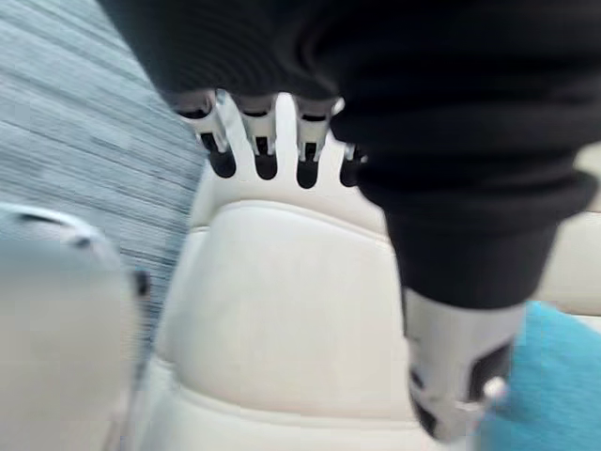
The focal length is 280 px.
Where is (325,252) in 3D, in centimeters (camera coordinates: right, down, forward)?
(1.9, 1.9, 29.6)

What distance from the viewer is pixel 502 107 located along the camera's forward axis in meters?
0.035

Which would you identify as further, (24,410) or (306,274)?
(306,274)

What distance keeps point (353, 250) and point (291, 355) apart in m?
0.126

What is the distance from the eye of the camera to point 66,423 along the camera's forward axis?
0.475ft

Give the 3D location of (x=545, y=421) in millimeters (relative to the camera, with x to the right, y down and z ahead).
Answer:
(247, 194, 290)

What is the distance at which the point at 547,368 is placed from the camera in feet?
1.004

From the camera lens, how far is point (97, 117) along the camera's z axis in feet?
1.812

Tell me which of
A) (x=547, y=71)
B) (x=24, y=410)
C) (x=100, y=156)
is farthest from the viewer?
(x=100, y=156)

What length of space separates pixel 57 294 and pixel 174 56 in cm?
14.2

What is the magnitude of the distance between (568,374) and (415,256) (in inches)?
15.31

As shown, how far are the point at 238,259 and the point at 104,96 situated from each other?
0.531 meters

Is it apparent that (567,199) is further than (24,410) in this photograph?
No

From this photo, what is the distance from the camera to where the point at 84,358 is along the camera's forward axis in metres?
0.151

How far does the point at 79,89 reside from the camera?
21.49 inches

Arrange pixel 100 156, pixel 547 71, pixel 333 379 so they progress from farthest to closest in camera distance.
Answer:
pixel 100 156
pixel 333 379
pixel 547 71

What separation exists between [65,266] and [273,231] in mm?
170

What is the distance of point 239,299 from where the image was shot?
0.270m

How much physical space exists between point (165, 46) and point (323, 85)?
0.035 metres

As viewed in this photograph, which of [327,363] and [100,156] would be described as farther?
[100,156]

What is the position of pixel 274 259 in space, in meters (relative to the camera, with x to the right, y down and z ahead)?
(-0.032, 0.026, 0.280)

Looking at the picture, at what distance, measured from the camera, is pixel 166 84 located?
0.077 metres

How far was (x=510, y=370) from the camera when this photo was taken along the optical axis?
32.1cm
